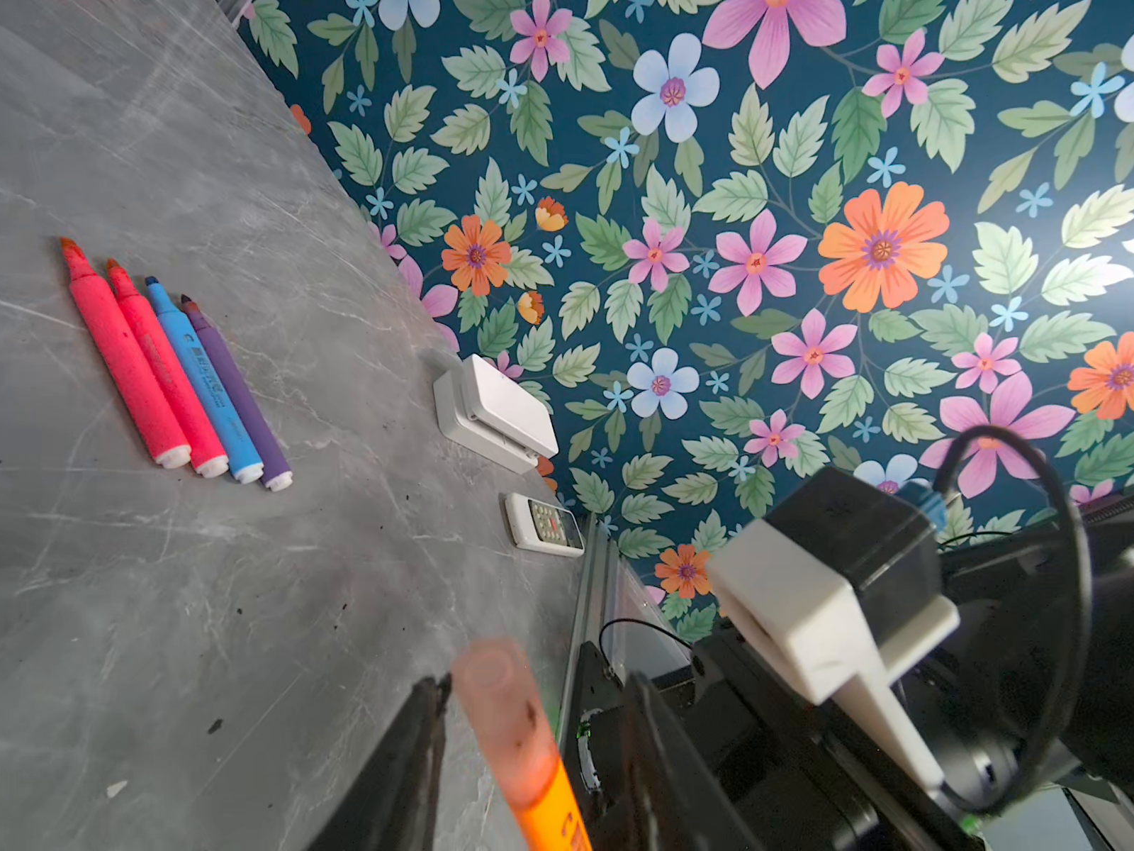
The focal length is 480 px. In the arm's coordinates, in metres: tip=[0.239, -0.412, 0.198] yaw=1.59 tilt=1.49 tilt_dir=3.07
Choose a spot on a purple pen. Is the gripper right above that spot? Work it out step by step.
Purple pen: pixel (277, 476)
Spot straight below the gripper: (507, 717)
Offset right in the picture ≈ -0.032 m
Offset up in the picture ≈ 0.166 m
Picture right, in the arm's axes = (cos(yaw), sin(yaw)) = (cos(1.59), sin(1.59)) = (-0.019, 1.000)
Picture up, in the arm's axes = (-sin(yaw), cos(yaw)) = (-1.000, -0.019)
Move = offset right · picture right + offset up · picture up = -0.032 · (-0.019, 1.000) + 0.166 · (-1.000, -0.019) = (-0.165, -0.035) m
Goal = tip + move = (0.239, -0.412) + (-0.165, -0.035) = (0.074, -0.447) m
Distance to move = √((-0.165)² + (-0.035)²) = 0.169 m
Lined up (within 0.02 m)? 0.169 ≥ 0.02, so no
